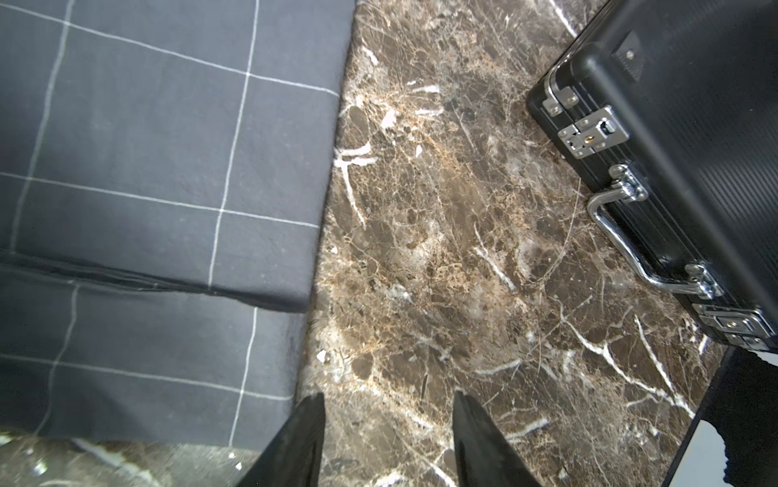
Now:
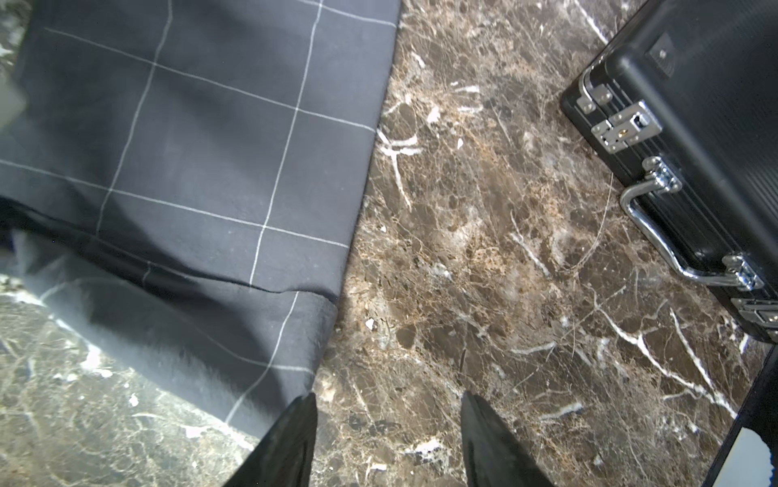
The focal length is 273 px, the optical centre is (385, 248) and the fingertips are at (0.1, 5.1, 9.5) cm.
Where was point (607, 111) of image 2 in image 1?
[573, 115]
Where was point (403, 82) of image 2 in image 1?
[353, 82]
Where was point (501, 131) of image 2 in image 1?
[463, 135]
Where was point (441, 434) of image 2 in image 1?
[403, 465]
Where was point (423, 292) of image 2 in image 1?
[381, 317]
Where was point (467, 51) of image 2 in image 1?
[425, 46]
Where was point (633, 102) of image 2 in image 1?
[599, 107]
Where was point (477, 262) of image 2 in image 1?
[439, 281]
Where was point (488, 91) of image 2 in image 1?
[449, 90]
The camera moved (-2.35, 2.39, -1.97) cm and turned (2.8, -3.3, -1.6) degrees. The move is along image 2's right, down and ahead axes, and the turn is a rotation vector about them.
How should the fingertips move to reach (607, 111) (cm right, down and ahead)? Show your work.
In image 1: (573, 115)
Lens distortion: small
Without the rotation = (573, 115) rotated by (-2.8, 3.3, 1.6) degrees = (596, 131)
Disparity in y = 131 - 111 = 20 px
Pixels from centre = 131 - 248 = -117 px
Depth = (focal length * move down - pixels from centre * move ahead) / disparity = (273 * 2.39 - (-117) * (-1.97)) / 20 = (652.47 - 230.49) / 20 = 421.98 / 20 = 21.1 cm
Right of the camera ~ 17.3 cm
Down from the camera ~ -9.9 cm
Offset = (right, down, depth) - fingertips = (17.3, -9.9, 21.1) - (0.1, 5.1, 9.5) = (17.2, -15.0, 11.6) cm
Between the fingers? no
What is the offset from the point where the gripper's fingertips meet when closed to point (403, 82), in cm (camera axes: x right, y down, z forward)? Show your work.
In image 1: (353, 82)
Lens distortion: small
Without the rotation = (353, 82) rotated by (-2.8, 3.3, 1.6) degrees = (374, 100)
Disparity in x = 374 - 403 = -29 px
Pixels from centre = 374 - 385 = -11 px
Depth = (focal length * move right - pixels from centre * move ahead) / disparity = (273 * (-2.35) - (-11) * (-1.97)) / (-29) = (-641.55 - 21.67) / (-29) = -663.22 / (-29) = 22.9 cm
Right of the camera ~ 1.5 cm
Down from the camera ~ -13.0 cm
Offset = (right, down, depth) - fingertips = (1.5, -13.0, 22.9) - (0.1, 5.1, 9.5) = (1.4, -18.1, 13.4) cm
Between the fingers? no
